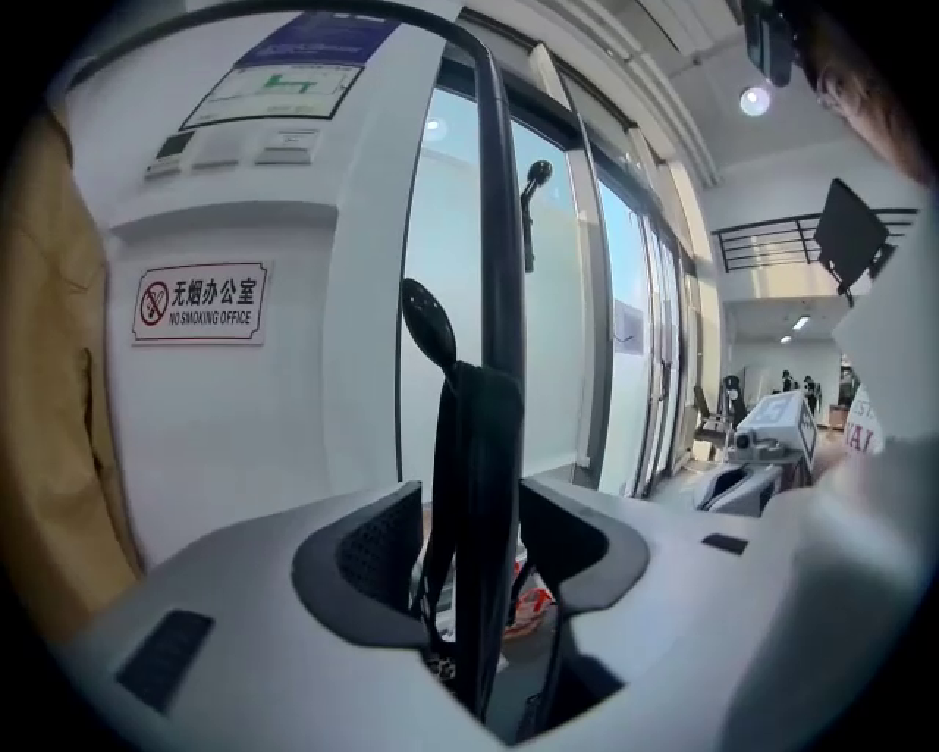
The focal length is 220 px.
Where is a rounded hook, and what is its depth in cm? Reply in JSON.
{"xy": [427, 319], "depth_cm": 9.4}
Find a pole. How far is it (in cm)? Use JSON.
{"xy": [502, 222], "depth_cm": 10.6}
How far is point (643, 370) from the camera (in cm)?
130.0
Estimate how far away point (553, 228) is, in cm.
89.7
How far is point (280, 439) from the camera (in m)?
0.245
